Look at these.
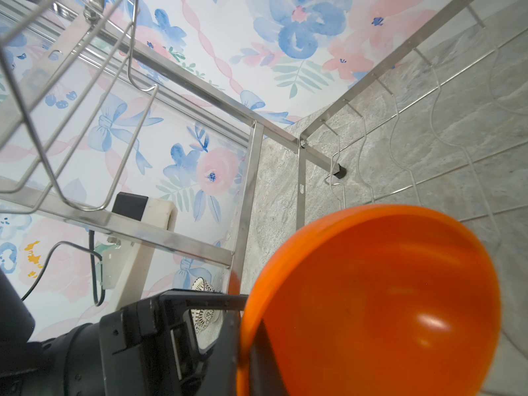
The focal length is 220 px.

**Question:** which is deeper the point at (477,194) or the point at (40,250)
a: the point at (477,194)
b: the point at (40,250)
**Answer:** b: the point at (40,250)

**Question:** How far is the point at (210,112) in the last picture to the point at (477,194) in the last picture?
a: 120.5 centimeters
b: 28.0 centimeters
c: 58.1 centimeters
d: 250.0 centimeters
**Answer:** c: 58.1 centimeters

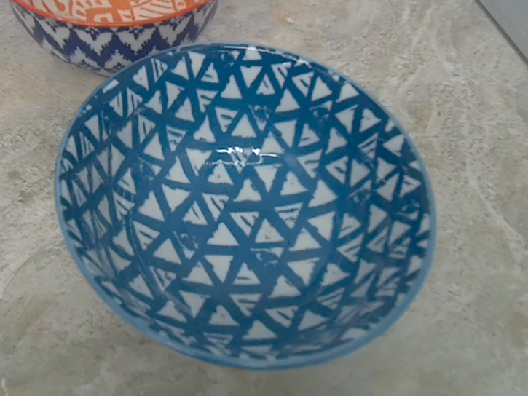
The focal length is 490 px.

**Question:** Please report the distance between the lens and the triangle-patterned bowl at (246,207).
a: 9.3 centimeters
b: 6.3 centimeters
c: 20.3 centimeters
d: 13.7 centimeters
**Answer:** c: 20.3 centimeters

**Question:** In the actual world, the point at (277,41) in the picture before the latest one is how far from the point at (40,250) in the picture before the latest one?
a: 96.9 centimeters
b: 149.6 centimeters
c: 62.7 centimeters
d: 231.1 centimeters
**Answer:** c: 62.7 centimeters

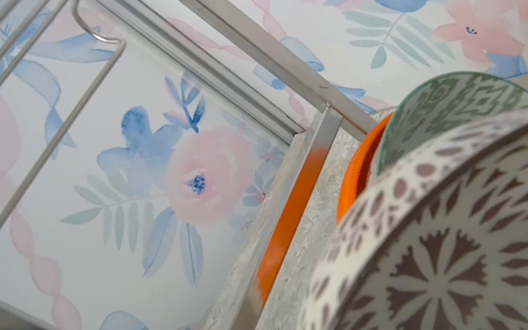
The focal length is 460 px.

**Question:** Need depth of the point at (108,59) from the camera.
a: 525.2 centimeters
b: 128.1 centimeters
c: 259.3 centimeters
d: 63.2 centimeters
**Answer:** d: 63.2 centimeters

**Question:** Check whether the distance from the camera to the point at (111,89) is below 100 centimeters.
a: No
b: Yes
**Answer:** b: Yes

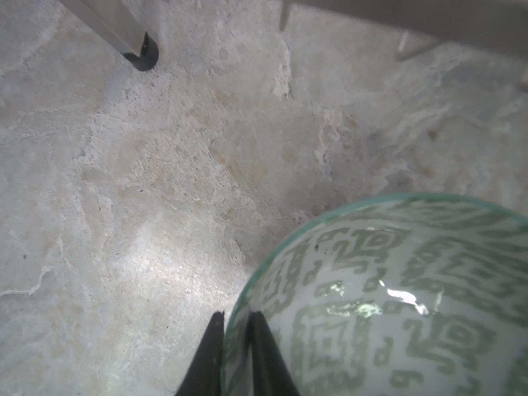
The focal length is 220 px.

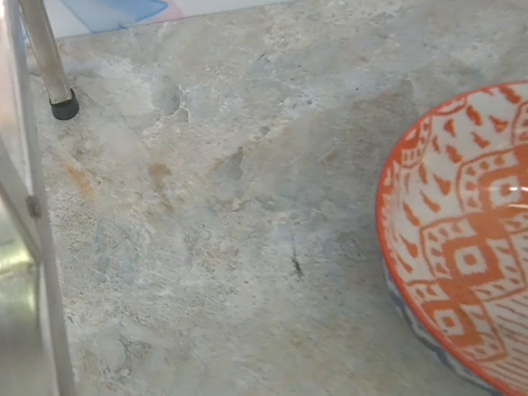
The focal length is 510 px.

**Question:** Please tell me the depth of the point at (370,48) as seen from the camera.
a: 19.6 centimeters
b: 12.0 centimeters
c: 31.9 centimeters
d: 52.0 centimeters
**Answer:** c: 31.9 centimeters

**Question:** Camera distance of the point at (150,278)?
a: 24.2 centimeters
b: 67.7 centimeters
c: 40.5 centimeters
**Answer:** a: 24.2 centimeters

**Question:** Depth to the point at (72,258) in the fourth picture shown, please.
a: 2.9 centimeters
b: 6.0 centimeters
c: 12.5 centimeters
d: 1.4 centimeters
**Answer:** c: 12.5 centimeters

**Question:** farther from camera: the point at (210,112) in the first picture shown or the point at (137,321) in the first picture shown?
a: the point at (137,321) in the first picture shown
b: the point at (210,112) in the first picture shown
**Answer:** b: the point at (210,112) in the first picture shown

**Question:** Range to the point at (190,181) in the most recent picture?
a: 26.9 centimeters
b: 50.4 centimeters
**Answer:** a: 26.9 centimeters

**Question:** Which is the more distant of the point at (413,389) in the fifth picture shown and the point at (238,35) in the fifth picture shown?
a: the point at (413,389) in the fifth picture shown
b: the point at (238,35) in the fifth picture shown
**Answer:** b: the point at (238,35) in the fifth picture shown

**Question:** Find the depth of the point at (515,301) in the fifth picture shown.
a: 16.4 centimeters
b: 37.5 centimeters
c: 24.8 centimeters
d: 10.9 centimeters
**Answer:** c: 24.8 centimeters

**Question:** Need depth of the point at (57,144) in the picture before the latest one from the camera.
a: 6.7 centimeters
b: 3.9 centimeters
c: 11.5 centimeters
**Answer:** c: 11.5 centimeters

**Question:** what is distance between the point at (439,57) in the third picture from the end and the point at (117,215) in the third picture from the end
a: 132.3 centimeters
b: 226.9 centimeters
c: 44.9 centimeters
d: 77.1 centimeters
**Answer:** c: 44.9 centimeters

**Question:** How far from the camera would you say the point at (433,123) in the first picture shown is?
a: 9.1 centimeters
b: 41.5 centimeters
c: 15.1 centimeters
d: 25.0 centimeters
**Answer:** d: 25.0 centimeters

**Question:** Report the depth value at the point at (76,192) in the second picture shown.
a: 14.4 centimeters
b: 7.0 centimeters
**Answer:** a: 14.4 centimeters

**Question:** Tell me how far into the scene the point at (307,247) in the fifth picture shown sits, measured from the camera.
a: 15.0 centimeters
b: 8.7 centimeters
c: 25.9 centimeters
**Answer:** c: 25.9 centimeters

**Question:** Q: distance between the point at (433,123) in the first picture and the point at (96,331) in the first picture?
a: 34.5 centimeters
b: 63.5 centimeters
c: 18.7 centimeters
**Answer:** a: 34.5 centimeters

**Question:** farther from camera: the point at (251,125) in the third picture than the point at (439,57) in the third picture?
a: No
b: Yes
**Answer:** b: Yes

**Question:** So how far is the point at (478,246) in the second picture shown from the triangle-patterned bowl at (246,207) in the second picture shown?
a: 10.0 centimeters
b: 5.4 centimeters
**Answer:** a: 10.0 centimeters

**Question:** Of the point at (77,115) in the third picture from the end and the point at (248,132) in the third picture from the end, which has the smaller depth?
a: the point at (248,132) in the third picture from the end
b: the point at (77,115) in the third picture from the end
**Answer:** b: the point at (77,115) in the third picture from the end

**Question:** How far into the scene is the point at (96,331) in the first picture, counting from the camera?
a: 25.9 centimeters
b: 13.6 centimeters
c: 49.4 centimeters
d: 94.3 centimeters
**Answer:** b: 13.6 centimeters

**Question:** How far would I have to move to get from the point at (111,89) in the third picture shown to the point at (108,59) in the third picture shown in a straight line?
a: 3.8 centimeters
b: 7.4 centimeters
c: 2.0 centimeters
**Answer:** a: 3.8 centimeters

